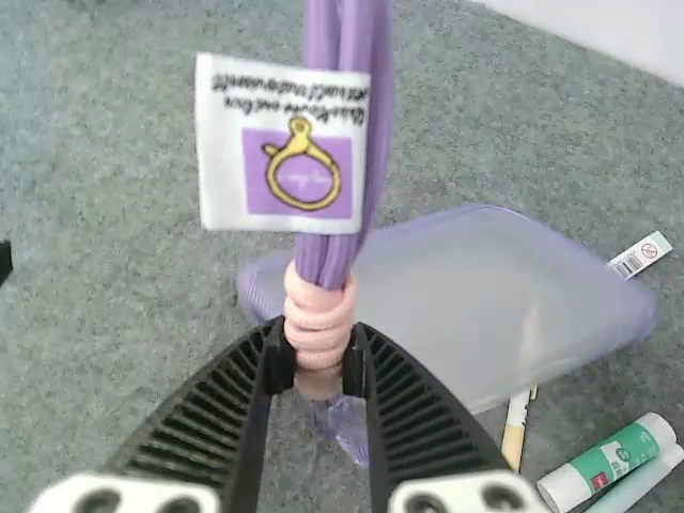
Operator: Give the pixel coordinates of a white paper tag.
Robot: (283, 144)
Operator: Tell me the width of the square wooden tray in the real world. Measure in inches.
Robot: not in the image
